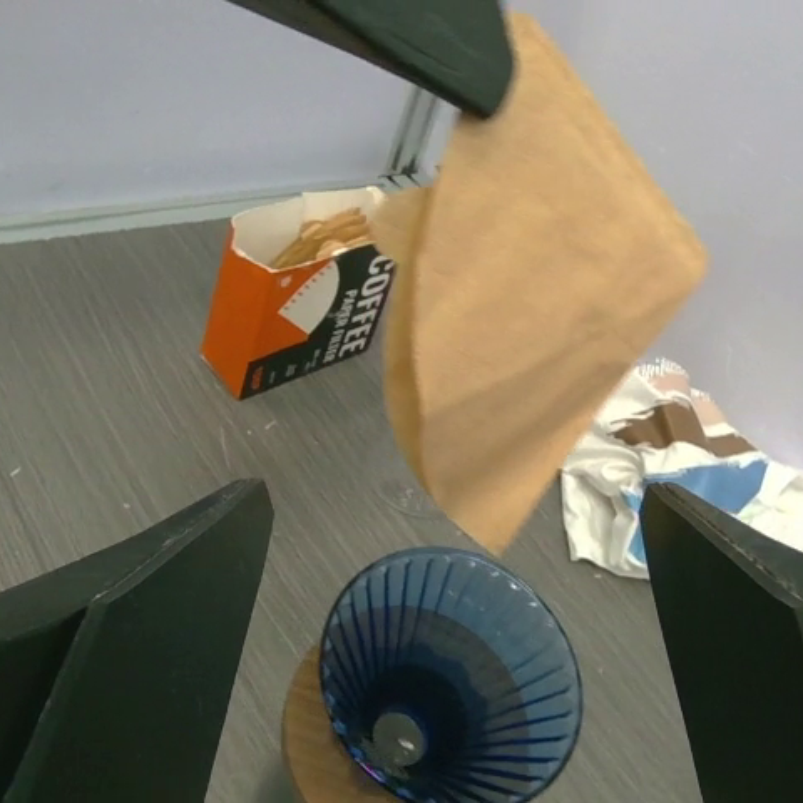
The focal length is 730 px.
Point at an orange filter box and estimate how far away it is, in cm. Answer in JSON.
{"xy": [293, 317], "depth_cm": 51.0}
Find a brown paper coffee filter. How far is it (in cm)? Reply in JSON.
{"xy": [554, 255], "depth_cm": 17.8}
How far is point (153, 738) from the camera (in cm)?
9.6
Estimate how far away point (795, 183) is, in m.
0.59
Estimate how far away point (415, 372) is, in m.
0.17
